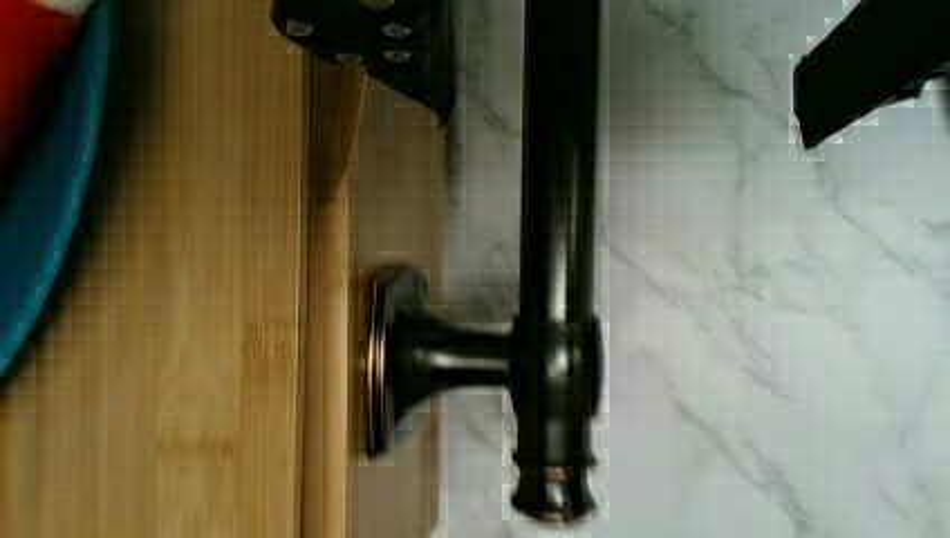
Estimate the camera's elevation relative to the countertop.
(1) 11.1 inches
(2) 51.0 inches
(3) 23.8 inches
(1) 11.1 inches
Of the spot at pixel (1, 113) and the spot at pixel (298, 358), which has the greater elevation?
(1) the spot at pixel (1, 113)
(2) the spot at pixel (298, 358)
(1) the spot at pixel (1, 113)
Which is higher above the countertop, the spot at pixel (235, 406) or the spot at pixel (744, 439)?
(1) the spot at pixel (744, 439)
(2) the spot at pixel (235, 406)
(2) the spot at pixel (235, 406)
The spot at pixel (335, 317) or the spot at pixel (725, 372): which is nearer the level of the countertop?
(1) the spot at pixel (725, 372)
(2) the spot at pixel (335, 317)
(1) the spot at pixel (725, 372)
